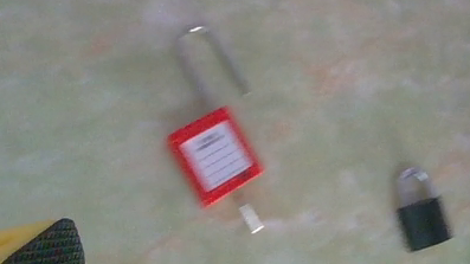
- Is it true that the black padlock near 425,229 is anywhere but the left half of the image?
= yes
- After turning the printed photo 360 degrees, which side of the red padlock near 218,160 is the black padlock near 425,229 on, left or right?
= right
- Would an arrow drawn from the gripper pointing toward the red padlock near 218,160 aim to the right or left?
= left
